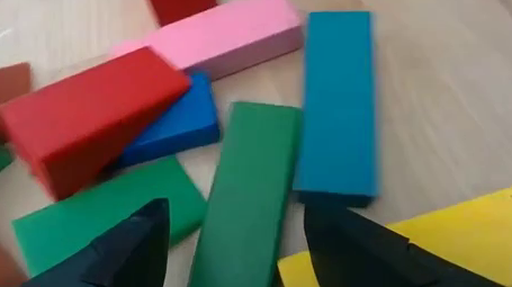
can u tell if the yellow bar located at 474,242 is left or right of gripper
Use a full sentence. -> Aligning the TCP with the yellow bar located at 474,242 requires a shift to the right.
